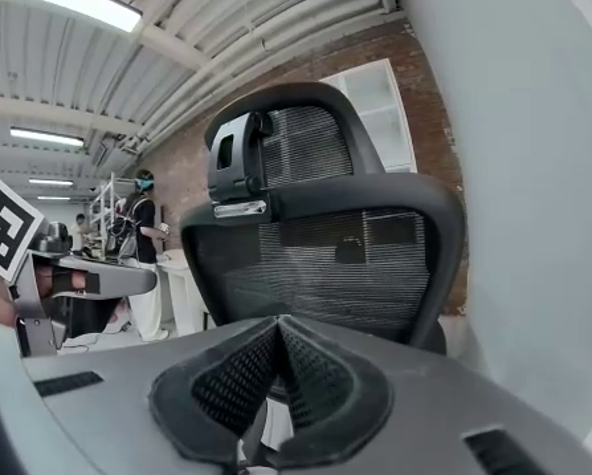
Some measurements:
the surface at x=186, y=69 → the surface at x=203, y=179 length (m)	1.37
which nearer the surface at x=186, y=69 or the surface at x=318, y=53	surface at x=318, y=53
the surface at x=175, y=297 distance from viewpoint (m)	1.62
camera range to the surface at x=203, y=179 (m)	2.16
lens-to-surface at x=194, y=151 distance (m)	2.22
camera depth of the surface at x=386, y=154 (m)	1.15
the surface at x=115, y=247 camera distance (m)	1.49
